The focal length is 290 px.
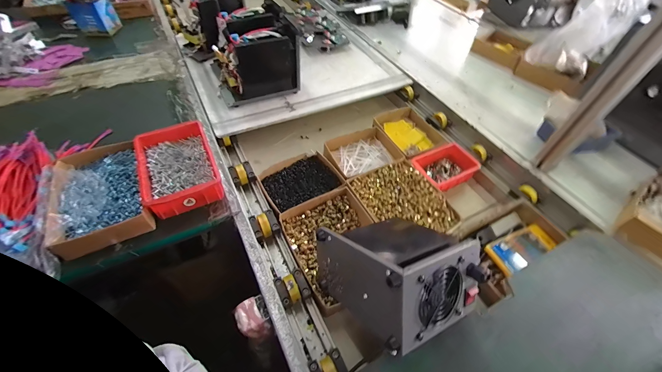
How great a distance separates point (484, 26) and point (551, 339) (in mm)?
1201

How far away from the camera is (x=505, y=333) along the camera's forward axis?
427 millimetres

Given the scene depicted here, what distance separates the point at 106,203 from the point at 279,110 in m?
0.432

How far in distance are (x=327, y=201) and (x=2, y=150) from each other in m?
0.671

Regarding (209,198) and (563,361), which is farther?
(209,198)

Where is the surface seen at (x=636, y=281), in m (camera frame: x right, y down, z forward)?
(0.500, 0.156, 0.472)

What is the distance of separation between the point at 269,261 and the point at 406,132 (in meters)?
0.518

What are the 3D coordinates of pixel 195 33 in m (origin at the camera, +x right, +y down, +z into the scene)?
(-0.425, -0.481, 0.907)

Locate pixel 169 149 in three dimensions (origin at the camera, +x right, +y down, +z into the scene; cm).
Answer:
(-34.6, -7.8, 61.5)

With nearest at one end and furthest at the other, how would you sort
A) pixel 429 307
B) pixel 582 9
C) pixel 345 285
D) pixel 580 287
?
pixel 429 307, pixel 580 287, pixel 345 285, pixel 582 9

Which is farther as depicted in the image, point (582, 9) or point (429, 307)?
point (582, 9)

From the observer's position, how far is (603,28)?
796mm

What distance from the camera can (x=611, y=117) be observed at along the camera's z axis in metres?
0.725

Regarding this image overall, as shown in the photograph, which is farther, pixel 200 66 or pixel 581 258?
pixel 200 66

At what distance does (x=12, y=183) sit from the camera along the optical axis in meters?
0.542

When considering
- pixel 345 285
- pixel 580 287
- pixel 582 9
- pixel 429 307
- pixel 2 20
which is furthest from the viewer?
pixel 2 20

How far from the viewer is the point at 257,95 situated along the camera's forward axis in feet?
2.591

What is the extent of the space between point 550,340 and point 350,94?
0.681 metres

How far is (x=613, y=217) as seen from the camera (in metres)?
0.568

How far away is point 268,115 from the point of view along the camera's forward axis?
2.495 ft

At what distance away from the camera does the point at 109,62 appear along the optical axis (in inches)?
35.78

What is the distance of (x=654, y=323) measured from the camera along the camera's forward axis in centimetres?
44.0

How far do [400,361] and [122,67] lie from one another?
1.075m
